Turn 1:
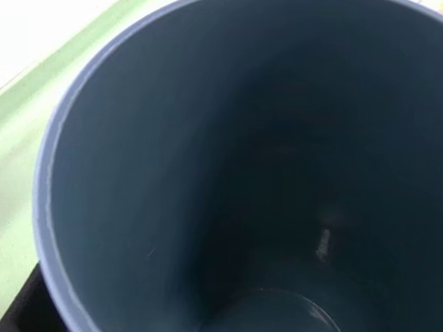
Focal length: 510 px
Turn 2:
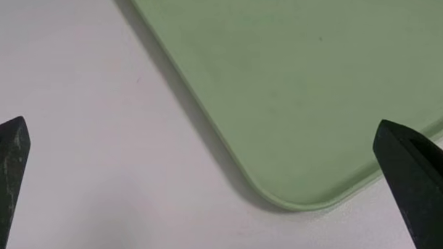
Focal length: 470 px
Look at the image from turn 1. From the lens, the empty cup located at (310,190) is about 15 centimeters away.
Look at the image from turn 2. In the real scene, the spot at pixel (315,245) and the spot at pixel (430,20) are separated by 16 centimeters, point to point.
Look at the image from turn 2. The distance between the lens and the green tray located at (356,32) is 30 centimeters.
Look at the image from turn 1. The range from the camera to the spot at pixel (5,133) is 21 centimeters.
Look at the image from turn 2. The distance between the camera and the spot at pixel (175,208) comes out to 26 centimeters.
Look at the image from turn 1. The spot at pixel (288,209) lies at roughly 16 centimeters from the camera.
